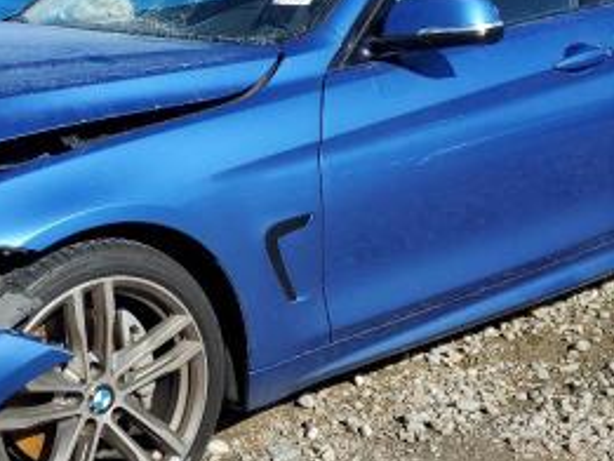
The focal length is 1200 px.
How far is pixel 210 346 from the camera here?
3040mm

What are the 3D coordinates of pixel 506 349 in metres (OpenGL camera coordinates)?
(0.68, -0.41, -4.21)

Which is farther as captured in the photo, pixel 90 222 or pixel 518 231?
pixel 518 231

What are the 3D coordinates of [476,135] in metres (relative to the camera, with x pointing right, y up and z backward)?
(0.49, 0.28, -3.51)

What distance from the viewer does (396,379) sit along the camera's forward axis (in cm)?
395

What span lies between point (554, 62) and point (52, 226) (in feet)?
5.87

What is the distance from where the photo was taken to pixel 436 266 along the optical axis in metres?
3.50

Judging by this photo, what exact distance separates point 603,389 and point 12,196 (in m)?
2.12

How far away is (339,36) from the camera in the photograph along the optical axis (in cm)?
331

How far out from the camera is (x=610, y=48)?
12.9 ft

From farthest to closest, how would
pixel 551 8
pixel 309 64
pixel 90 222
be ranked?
pixel 551 8 → pixel 309 64 → pixel 90 222

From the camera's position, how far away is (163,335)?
116 inches

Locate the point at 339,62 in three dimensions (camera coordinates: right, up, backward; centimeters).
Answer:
(9, 46, -329)

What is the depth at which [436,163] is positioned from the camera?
11.2 ft

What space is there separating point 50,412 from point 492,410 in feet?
4.99

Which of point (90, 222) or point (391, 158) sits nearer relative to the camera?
point (90, 222)

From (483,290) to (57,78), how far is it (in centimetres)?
149

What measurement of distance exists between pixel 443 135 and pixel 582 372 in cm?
108

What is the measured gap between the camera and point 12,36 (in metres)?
3.57

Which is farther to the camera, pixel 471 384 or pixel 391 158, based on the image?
pixel 471 384

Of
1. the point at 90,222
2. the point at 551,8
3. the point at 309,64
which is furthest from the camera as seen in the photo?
the point at 551,8

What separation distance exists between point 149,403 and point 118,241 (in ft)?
1.62

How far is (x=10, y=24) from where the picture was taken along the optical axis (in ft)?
13.0
